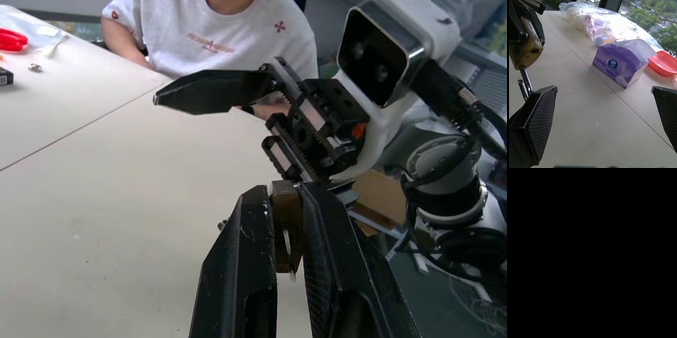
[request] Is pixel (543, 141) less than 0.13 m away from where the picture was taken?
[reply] Yes
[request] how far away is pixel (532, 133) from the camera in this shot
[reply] About 0.059 m from the camera.
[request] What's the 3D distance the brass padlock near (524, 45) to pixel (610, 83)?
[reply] 0.274 m
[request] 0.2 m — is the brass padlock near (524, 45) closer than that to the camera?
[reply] Yes
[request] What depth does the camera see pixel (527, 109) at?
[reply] Roughly 0.063 m from the viewpoint.
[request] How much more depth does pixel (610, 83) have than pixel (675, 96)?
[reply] Around 0.274 m, I think.
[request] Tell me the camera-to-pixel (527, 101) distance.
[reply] It's about 0.067 m away.
